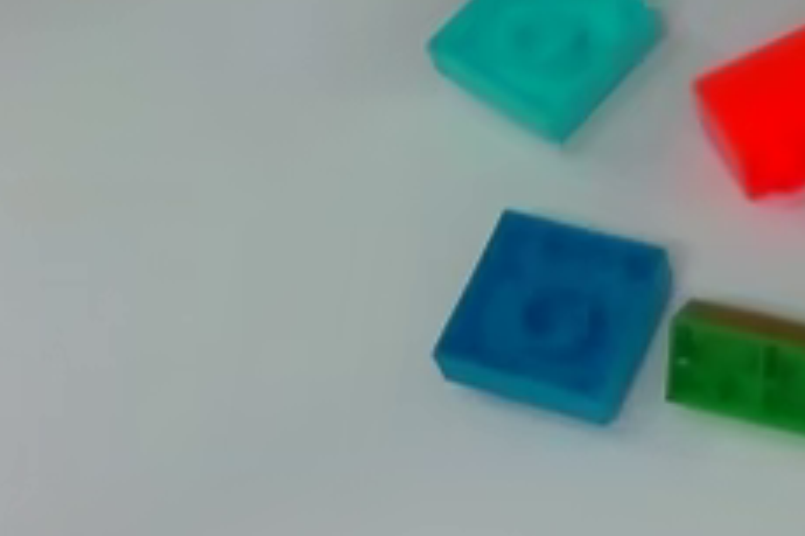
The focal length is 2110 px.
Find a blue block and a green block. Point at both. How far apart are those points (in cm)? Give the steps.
Blue block: at (558, 313), depth: about 36.3 cm
Green block: at (754, 366), depth: about 34.7 cm
Difference across the image: about 3.2 cm
Depth difference = 36.3 - 34.7 = 1.6 cm
Straight-line distance = sqrt(difference across the image^2 + depth difference^2) = sqrt(3.2^2 + 1.6^2) = 3.6 cm
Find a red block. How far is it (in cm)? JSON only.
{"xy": [785, 103], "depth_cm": 37.0}
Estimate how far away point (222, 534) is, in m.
0.366
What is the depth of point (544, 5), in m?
0.403
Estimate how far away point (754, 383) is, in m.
0.347
